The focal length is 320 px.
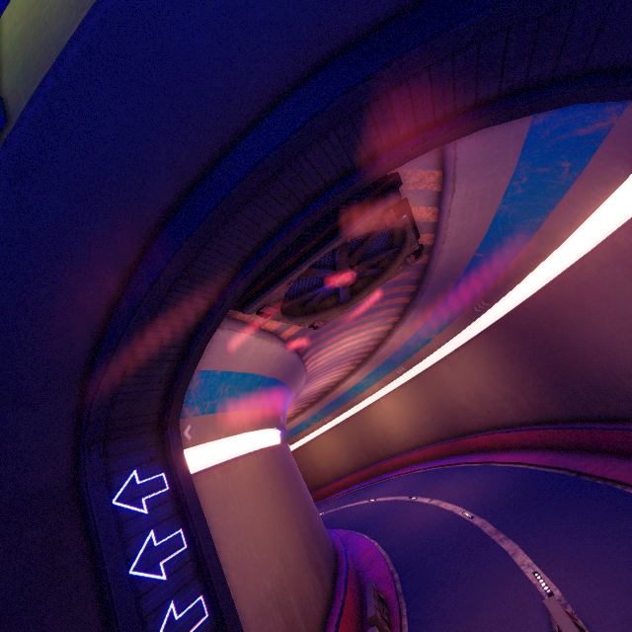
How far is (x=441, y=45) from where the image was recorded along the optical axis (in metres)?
4.73

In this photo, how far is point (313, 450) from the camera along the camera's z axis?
151ft

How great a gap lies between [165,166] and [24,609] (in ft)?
25.2

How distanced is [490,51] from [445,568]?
56.2ft

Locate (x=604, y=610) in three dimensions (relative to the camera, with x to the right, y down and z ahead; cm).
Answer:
(721, 736, 789)

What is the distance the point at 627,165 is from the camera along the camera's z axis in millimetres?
7234

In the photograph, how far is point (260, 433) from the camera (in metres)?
15.5

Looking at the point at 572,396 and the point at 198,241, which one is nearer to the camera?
the point at 198,241

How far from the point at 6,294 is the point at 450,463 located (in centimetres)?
3015

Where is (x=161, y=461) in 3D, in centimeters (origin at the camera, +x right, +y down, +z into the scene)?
(-408, 385, 834)

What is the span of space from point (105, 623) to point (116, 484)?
93.5 inches

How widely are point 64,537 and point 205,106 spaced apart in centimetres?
821

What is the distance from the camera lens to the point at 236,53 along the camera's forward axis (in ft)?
15.6

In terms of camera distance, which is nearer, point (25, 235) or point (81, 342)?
point (25, 235)

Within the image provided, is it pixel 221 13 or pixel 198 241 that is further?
pixel 198 241

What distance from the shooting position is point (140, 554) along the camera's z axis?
675cm

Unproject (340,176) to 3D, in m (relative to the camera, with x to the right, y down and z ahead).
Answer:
(0.56, -3.22, 7.28)

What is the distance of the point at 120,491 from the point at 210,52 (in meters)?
8.68

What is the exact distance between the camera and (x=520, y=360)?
59.9 ft

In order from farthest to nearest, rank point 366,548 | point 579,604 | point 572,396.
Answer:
point 366,548 → point 572,396 → point 579,604

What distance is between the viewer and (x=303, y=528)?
1362 cm

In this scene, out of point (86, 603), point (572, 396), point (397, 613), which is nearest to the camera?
point (86, 603)

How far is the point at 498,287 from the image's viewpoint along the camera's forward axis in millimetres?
16000
